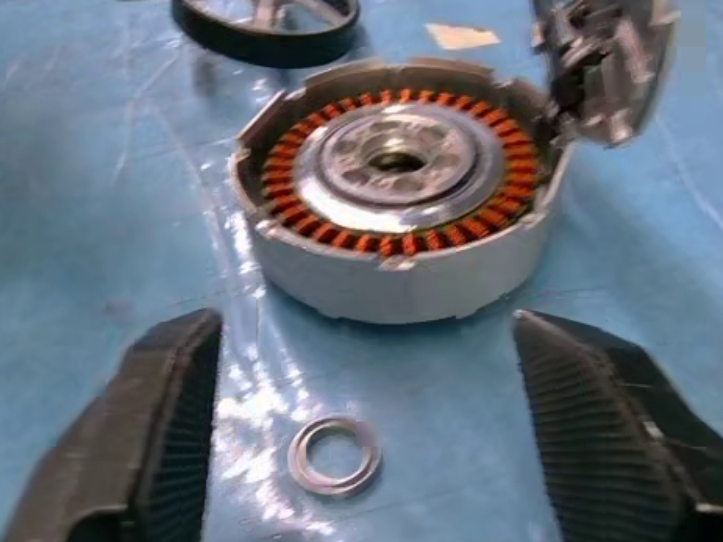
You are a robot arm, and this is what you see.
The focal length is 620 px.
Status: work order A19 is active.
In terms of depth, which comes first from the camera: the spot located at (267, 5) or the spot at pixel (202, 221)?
The spot at pixel (202, 221).
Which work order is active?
Work order A19 is active.
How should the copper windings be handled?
Gently, without scraping the wire.
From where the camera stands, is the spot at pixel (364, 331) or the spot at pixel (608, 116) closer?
The spot at pixel (608, 116).
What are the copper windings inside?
The round grey housing.
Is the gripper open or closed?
Open.
